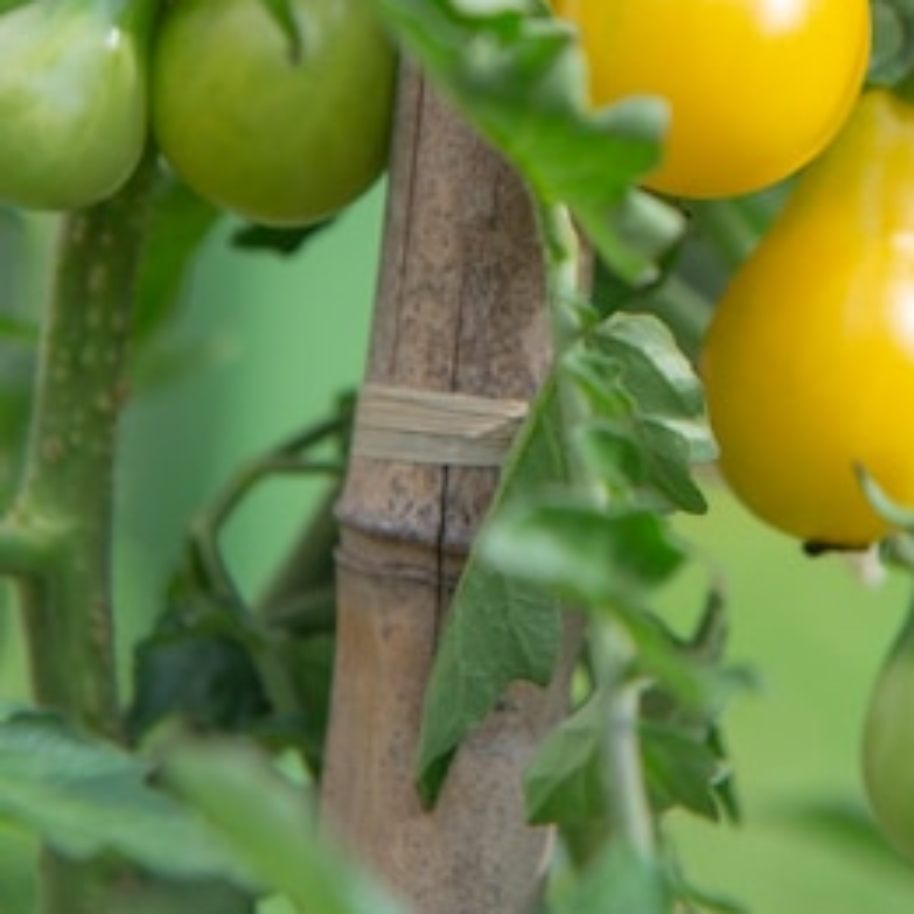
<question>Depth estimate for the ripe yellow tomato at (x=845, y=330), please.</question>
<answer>Maybe 0.481 m.</answer>
